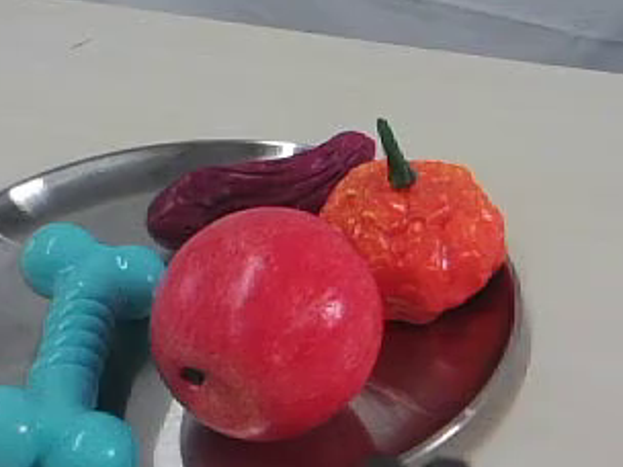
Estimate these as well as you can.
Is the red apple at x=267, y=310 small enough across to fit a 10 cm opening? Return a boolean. True
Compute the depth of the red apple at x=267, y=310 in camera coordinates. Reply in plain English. Estimated at 33 cm.
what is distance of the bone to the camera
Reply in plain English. 33 cm.
